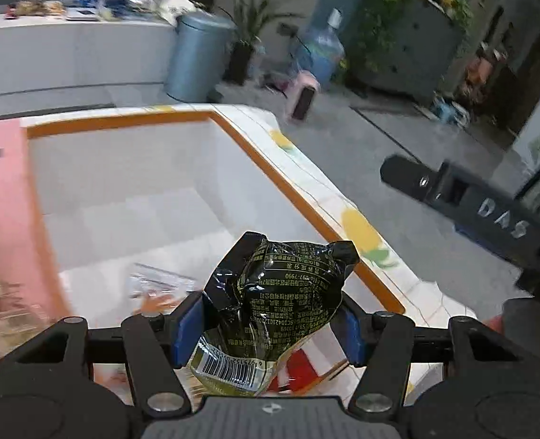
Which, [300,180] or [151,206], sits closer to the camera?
[151,206]

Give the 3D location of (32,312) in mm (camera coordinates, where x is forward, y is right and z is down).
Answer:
(245, -202, 80)

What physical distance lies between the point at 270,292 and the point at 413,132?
100.88 inches

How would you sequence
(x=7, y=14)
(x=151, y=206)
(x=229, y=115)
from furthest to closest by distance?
(x=7, y=14) → (x=229, y=115) → (x=151, y=206)

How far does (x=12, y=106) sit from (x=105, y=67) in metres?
0.445

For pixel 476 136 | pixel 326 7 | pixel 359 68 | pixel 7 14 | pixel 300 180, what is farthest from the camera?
pixel 476 136

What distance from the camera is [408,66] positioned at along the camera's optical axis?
261.1cm

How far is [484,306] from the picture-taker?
3.899ft

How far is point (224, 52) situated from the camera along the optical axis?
1.424 meters

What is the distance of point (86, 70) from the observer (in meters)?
1.275

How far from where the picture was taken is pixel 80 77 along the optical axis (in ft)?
4.186

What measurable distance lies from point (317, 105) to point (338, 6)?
821 mm

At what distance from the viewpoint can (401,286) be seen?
1.471 ft

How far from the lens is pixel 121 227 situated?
35.3 cm

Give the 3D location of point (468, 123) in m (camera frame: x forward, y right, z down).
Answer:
(3.551, 2.306, -1.110)

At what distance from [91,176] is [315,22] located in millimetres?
2243

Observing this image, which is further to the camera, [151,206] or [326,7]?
[326,7]

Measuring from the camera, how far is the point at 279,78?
80.95 inches

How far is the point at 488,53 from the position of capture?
155.91 inches

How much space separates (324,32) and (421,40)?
1016 millimetres

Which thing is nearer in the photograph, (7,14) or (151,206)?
(151,206)

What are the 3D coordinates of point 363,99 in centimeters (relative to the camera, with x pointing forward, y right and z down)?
(249.3, 70.1, -90.1)

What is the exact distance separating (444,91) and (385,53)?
181.5 centimetres
